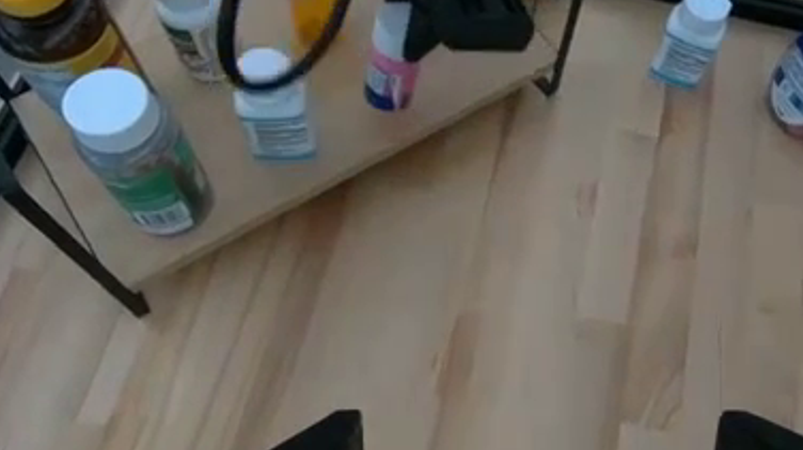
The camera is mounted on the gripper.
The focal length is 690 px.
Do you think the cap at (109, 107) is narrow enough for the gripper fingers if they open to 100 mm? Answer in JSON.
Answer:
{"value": true}
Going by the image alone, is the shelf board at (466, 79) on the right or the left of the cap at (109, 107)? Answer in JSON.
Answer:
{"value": "right"}
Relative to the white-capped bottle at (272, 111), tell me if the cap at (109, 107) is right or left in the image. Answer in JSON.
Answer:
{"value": "left"}
